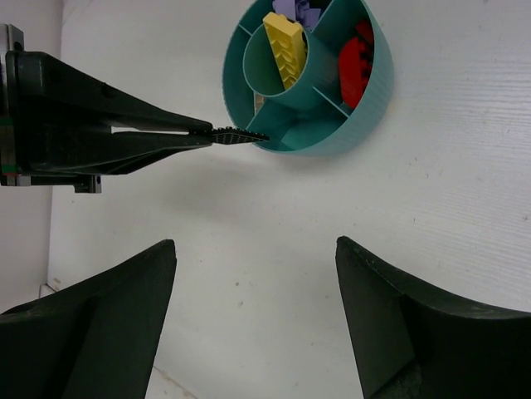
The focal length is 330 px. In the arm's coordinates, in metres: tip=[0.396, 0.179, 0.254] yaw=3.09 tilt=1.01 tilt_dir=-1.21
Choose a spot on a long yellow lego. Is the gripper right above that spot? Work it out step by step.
Long yellow lego: at (284, 33)
Spot straight below the gripper: (381, 221)
Offset right in the picture ≈ -0.030 m
Offset up in the picture ≈ 0.144 m
Picture right, in the arm's axes = (cos(yaw), sin(yaw)) = (cos(3.09), sin(3.09)) = (-0.999, 0.052)
Picture up, in the arm's axes = (-sin(yaw), cos(yaw)) = (-0.052, -0.999)
Move = offset right × picture right + offset up × picture up = -0.030 × (-0.999, 0.052) + 0.144 × (-0.052, -0.999) = (0.022, -0.145) m
Goal = tip + move = (0.396, 0.179) + (0.022, -0.145) = (0.418, 0.034) m
Distance to move = √(0.022² + (-0.145)²) = 0.147 m
Lined up (within 0.02 m)? 0.147 ≥ 0.02, so no
